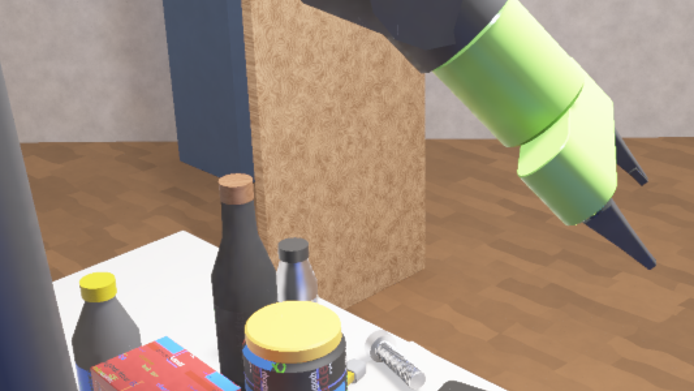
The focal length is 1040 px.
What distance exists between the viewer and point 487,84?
0.632 m

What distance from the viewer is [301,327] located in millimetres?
863

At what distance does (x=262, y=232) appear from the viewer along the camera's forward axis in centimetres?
234.3

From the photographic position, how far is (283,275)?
3.297ft

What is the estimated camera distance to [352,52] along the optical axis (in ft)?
7.757

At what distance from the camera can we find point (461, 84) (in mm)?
640

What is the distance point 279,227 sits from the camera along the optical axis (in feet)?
7.714

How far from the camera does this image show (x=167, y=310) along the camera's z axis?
1.169 metres

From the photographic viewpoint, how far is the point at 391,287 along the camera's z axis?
2.695m
